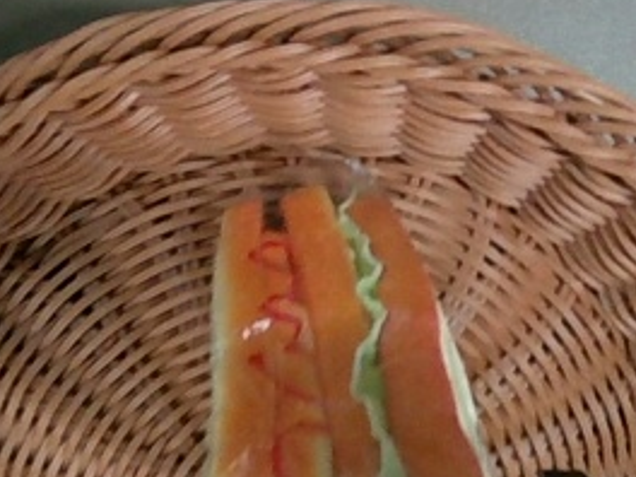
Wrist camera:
Let me check the distance from point column 83, row 434 to point column 314, row 6. In centimeters, please.
14.1
Quick check: how far is the sandwich @ column 338, row 466 from point column 617, row 446? In centimeters, please.
14.1
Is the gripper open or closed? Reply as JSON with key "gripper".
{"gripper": "can't tell"}
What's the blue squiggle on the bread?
The squiggle is red, not blue.
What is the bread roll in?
A woven wicker basket
Can you tell me whether point column 107, row 336 or point column 314, row 6 is closer to the camera?
point column 314, row 6
